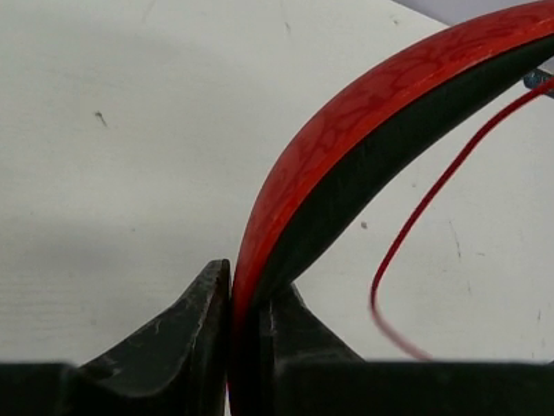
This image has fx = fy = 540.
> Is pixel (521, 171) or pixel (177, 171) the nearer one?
Pixel (177, 171).
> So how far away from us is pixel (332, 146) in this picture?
0.103 meters.
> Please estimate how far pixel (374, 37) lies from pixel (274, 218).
0.400 meters.
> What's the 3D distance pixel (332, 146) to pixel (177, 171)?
0.236 meters.
